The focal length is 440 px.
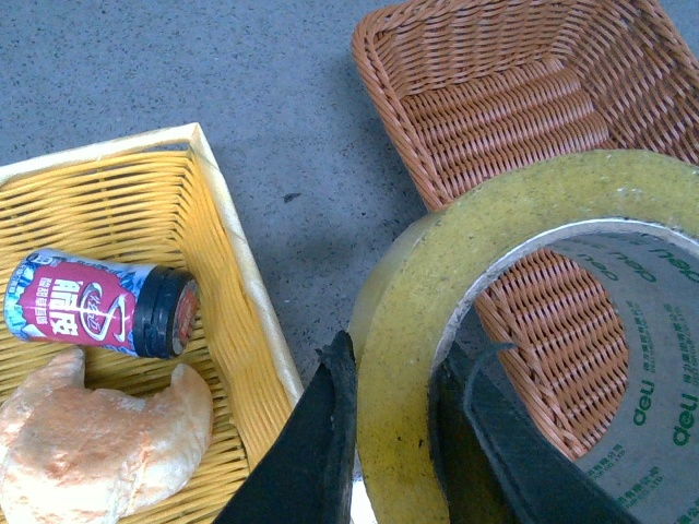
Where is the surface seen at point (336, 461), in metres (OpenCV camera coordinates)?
(-0.002, 0.028, 0.064)

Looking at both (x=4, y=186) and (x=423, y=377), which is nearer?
(x=423, y=377)

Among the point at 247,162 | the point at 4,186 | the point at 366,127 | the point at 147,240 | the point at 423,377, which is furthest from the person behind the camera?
the point at 366,127

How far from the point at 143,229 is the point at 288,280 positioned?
93 millimetres

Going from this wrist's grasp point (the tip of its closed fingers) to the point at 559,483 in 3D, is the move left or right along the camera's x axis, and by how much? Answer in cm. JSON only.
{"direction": "right", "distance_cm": 1.9}

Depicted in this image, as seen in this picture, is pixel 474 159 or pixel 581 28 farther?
pixel 581 28

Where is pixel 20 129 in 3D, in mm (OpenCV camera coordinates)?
(-219, -93, 287)

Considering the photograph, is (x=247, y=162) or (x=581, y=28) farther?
(x=581, y=28)

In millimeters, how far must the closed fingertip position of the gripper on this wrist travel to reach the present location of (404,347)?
15

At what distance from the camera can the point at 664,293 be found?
4.66 inches

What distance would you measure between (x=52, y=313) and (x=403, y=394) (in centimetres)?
19.2

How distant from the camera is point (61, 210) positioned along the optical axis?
0.237m

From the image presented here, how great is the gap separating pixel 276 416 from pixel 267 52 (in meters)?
0.279

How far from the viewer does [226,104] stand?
0.320 meters

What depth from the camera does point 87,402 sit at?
202 mm

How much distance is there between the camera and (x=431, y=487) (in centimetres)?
8.7

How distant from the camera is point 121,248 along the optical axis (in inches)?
10.28

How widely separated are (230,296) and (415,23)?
0.723 ft

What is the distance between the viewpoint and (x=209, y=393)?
23.5cm

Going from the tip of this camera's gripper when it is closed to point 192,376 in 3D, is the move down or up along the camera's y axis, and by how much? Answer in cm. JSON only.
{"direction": "down", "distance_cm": 3.9}

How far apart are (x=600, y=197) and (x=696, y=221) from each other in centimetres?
2.3

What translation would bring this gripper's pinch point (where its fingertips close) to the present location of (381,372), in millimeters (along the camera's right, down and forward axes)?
(-4, 2, -15)

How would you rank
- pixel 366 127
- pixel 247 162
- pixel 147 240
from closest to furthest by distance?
pixel 147 240, pixel 247 162, pixel 366 127

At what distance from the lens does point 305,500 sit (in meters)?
0.057

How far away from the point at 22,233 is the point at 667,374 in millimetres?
299

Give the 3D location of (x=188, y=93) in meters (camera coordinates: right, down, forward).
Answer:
(-0.118, -0.129, 0.318)

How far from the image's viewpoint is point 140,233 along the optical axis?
26.0cm
